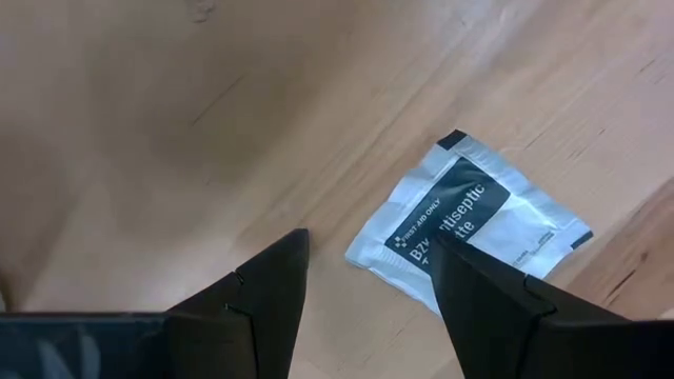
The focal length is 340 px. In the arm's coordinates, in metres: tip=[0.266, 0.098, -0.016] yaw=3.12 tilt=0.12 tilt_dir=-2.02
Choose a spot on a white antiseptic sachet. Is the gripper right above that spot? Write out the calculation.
White antiseptic sachet: at (464, 196)
Where the gripper would land: (370, 251)
Gap right in the image ≈ 0.023 m
Gap up in the image ≈ 0.022 m
Image right, in the arm's axes = (cos(yaw), sin(yaw)) = (cos(3.12), sin(3.12)) = (-1.000, 0.022)
Image up, in the arm's axes = (-sin(yaw), cos(yaw)) = (-0.022, -1.000)
Move = gap right × image right + gap up × image up = 0.023 × (-1.000, 0.022) + 0.022 × (-0.022, -1.000) = (-0.023, -0.021) m
Target = tip + move = (0.266, 0.098) + (-0.023, -0.021) = (0.243, 0.077) m
Length of the move = √((-0.023)² + (-0.021)²) = 0.031 m
Lined up (within 0.02 m)? 0.031 ≥ 0.02, so no
